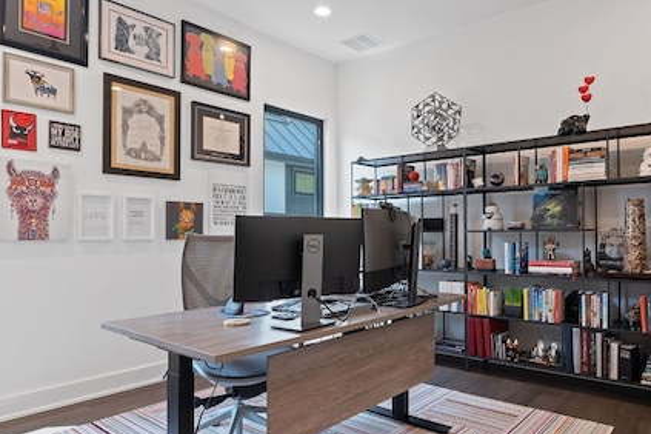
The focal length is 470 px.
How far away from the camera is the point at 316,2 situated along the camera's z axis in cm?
405

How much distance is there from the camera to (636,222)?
3058mm

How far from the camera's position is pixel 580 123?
335 cm

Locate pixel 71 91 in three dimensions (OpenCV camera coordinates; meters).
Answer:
(-1.67, -0.82, 3.46)

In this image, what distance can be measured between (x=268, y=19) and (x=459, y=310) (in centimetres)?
309

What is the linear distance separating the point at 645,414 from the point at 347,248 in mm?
2255

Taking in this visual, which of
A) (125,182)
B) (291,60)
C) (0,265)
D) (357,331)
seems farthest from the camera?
(291,60)

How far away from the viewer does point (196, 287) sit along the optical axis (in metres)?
2.67

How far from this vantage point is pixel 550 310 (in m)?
3.35

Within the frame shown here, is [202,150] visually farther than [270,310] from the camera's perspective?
Yes

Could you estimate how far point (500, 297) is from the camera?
3.69m

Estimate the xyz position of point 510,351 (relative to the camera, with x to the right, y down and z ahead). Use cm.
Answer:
(152, 111, 363)

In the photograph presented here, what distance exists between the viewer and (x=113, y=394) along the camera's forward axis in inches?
137

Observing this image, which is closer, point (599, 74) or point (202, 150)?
point (599, 74)

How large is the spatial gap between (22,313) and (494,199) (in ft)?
11.8

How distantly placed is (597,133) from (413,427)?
243 centimetres

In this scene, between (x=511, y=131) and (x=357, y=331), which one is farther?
(x=511, y=131)

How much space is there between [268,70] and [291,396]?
357cm

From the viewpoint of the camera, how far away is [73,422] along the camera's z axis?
2.98 metres

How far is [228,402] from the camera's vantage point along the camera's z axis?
3062 mm

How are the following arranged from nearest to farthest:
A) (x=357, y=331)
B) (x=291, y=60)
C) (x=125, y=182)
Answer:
(x=357, y=331) < (x=125, y=182) < (x=291, y=60)

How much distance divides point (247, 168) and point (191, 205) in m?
0.68

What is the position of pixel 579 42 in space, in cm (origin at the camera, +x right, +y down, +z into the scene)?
(203, -138, 363)
